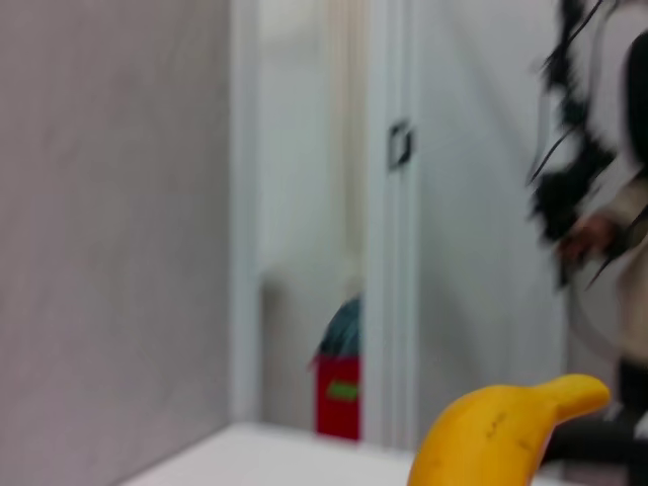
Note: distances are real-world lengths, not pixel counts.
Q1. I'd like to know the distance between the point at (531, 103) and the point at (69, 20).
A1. Roughly 84.6 centimetres.

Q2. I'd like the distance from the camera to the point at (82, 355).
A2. Roughly 48.6 centimetres.

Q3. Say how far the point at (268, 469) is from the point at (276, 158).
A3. Roughly 106.8 centimetres.

